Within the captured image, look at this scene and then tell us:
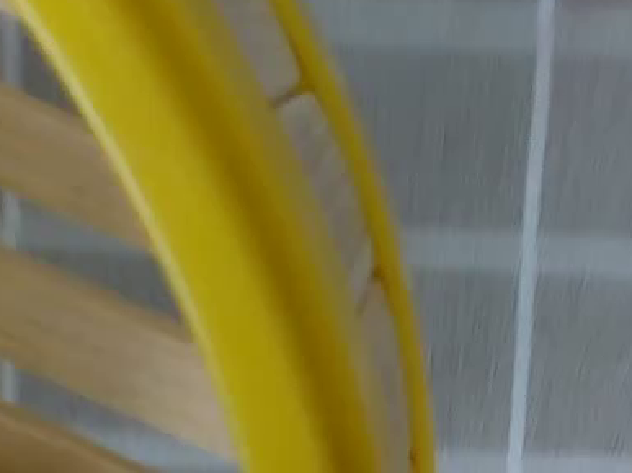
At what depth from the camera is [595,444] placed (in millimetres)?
269

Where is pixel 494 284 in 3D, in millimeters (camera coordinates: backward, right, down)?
(-265, 32, 9)

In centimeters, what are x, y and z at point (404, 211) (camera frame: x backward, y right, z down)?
(-26.3, 1.6, -0.4)

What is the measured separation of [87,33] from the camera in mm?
75

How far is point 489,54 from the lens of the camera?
10.18 inches

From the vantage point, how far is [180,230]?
78mm

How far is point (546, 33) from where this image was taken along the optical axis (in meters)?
0.258

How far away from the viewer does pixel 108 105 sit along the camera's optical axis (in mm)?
76

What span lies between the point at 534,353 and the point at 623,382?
0.017m

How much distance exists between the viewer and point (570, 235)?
263 mm

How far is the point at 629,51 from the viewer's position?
0.258 meters

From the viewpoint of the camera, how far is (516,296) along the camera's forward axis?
26.5cm

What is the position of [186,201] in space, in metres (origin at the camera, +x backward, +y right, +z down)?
(-0.078, -0.007, -0.002)
